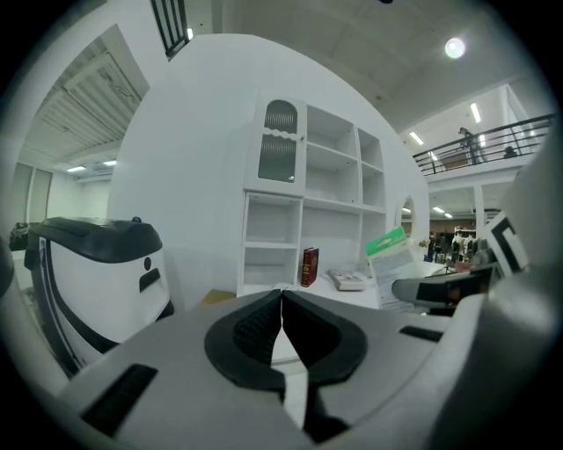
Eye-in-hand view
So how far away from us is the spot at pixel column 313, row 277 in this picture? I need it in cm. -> 82.8 centimeters
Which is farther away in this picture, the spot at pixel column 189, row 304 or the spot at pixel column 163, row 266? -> The spot at pixel column 189, row 304
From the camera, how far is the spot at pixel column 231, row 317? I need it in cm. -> 6.2 centimeters
